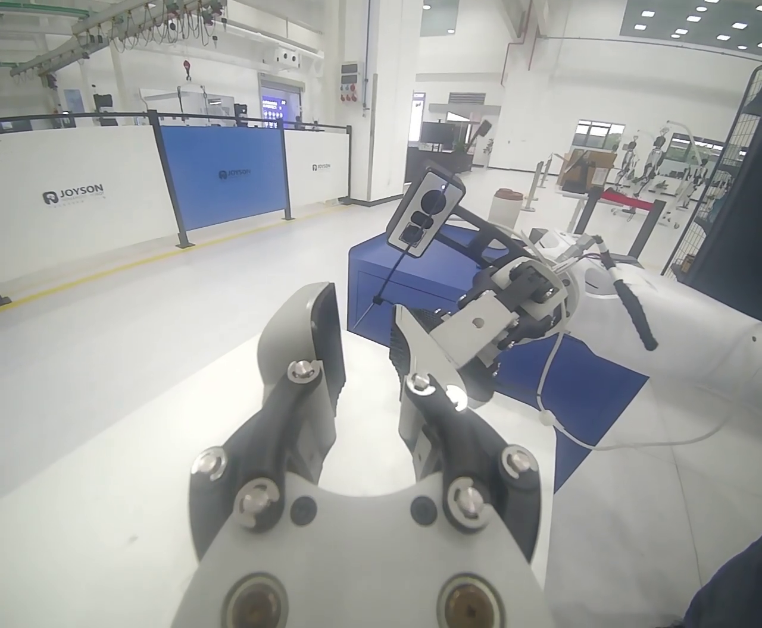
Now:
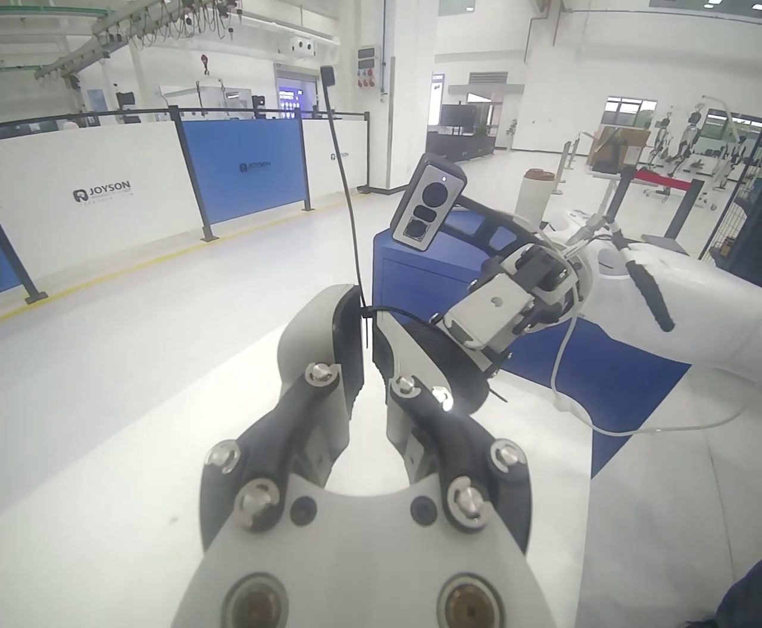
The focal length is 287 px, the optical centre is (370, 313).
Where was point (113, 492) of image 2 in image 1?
[73, 510]
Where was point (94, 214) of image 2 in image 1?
[64, 218]
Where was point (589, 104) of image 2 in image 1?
[561, 126]
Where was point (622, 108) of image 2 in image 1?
[592, 131]
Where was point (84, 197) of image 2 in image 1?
[54, 200]
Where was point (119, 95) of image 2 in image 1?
[96, 97]
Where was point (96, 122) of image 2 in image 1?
[72, 123]
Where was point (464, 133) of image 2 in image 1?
[443, 150]
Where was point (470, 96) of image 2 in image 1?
[449, 115]
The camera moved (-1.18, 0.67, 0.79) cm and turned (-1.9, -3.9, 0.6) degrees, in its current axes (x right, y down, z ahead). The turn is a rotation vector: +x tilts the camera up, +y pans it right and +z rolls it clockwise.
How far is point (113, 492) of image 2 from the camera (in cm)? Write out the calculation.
In image 1: (73, 510)
Lens distortion: too large to triangulate
Estimated depth ≈ 33.5 cm
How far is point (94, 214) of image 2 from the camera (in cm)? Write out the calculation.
In image 1: (64, 218)
Lens distortion: too large to triangulate
Estimated depth ≈ 217.6 cm
